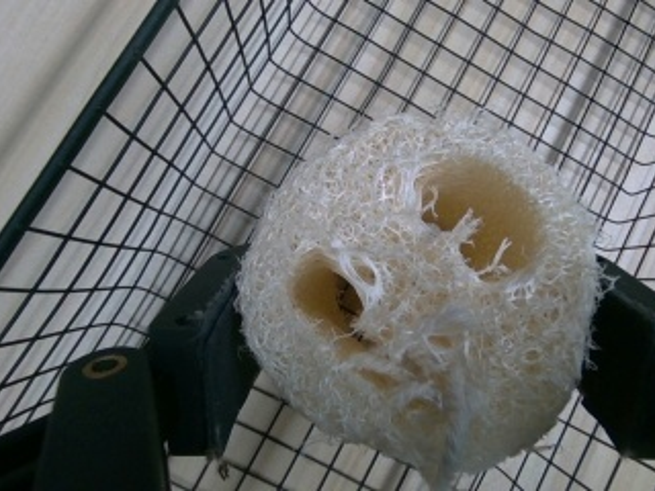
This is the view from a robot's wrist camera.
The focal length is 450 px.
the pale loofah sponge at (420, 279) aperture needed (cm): 5.5
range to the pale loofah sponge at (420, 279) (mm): 68
